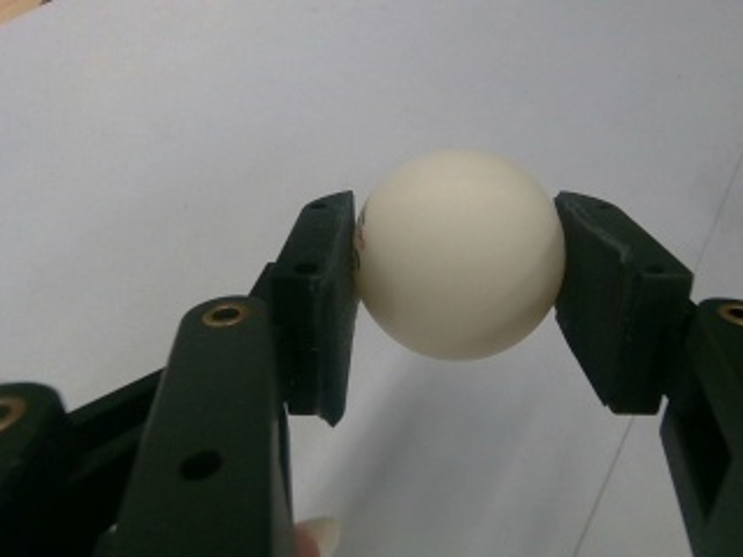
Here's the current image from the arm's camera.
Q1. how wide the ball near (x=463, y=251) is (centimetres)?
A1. 4.3 centimeters.

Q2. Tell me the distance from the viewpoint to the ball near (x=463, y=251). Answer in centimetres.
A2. 9.8 centimeters.

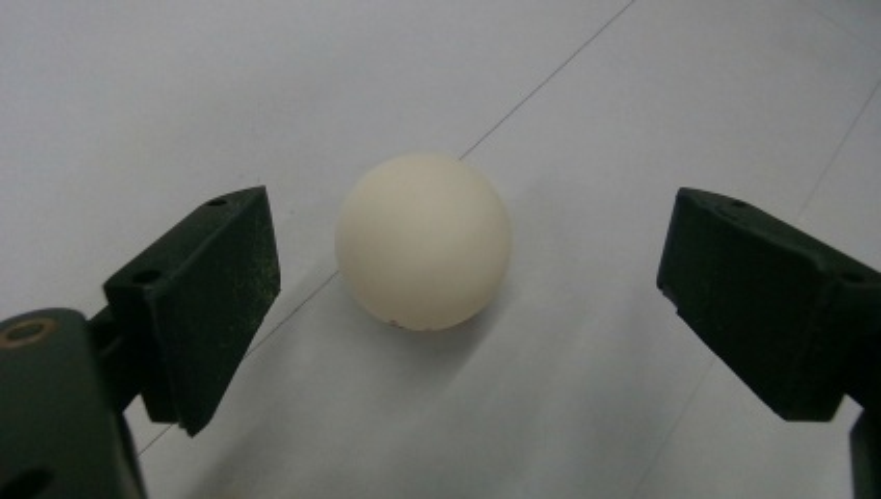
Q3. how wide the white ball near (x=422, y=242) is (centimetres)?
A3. 3.7 centimeters.

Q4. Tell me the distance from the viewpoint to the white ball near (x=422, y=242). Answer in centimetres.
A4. 8.5 centimeters.

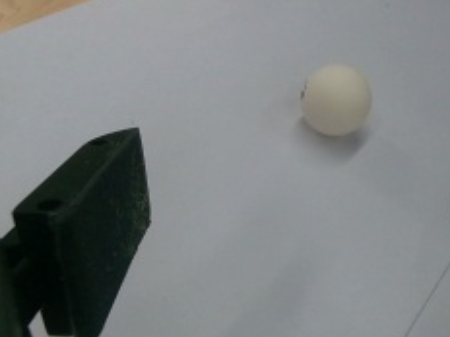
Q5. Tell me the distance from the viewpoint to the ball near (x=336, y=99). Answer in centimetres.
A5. 21.8 centimeters.

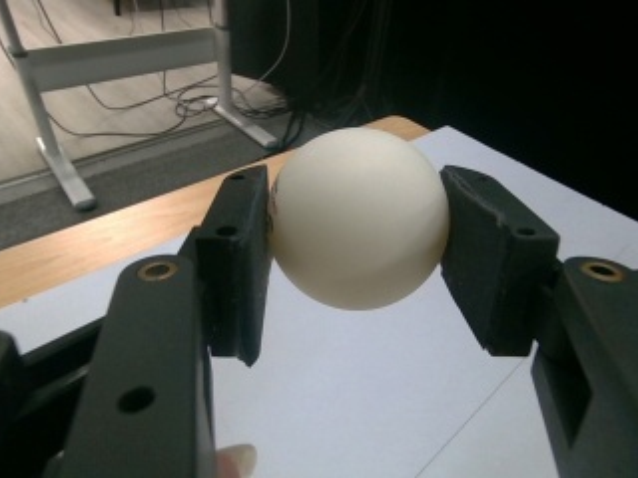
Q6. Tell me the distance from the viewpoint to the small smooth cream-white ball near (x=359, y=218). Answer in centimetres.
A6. 10.0 centimeters.

